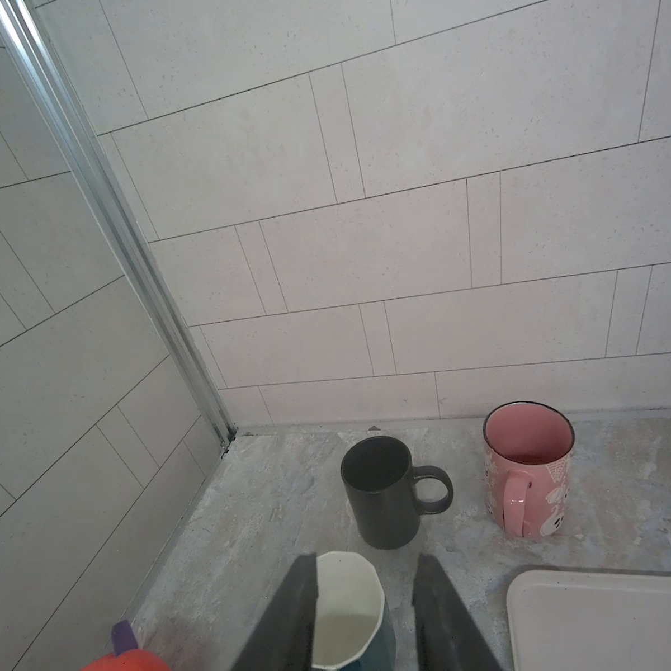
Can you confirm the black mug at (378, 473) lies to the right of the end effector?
yes

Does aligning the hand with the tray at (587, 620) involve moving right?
yes

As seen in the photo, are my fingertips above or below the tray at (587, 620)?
above

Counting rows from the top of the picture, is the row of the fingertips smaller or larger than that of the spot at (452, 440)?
larger

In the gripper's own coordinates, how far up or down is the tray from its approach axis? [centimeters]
26.7 down

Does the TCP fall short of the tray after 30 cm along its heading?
no

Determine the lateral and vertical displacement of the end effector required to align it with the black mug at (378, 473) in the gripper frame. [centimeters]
1.6 right and 25.0 down

